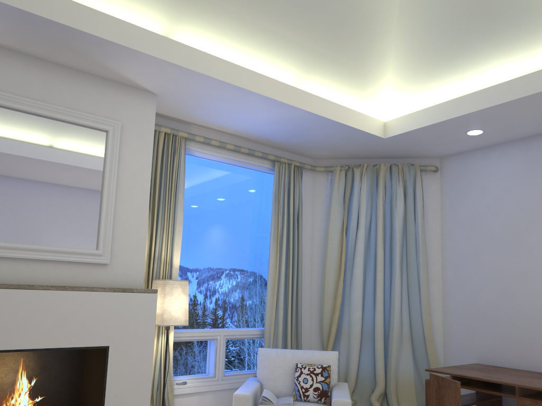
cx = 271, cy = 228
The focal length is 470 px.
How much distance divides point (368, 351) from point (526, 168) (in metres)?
2.09

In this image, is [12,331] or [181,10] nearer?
[12,331]

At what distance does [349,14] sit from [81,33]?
176cm

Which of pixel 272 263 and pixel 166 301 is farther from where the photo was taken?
pixel 272 263

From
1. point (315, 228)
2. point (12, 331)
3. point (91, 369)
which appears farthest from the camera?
point (315, 228)

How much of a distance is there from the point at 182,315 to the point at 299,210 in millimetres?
1666

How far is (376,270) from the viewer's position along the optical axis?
4378 millimetres

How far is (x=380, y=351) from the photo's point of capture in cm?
424

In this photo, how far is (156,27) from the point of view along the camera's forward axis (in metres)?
2.90

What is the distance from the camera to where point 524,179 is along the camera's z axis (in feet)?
12.8

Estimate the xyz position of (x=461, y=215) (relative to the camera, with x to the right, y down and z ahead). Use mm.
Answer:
(1757, -112, 4315)

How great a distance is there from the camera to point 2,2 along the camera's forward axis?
2.30 m

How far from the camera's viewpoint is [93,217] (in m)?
2.96

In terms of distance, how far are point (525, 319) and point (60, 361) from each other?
3.51 metres

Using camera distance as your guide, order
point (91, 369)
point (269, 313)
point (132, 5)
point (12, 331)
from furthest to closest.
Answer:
point (269, 313), point (91, 369), point (132, 5), point (12, 331)

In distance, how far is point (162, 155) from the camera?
3678mm

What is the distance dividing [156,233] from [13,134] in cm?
121

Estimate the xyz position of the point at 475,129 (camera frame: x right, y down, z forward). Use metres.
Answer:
(1.65, -0.80, 3.79)

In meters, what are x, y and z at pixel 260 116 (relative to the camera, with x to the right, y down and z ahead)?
(-0.08, -0.87, 3.66)

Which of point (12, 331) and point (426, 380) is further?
point (426, 380)

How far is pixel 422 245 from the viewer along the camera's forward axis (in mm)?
4405

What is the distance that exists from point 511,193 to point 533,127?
1.88 feet

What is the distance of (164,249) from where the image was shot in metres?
3.59
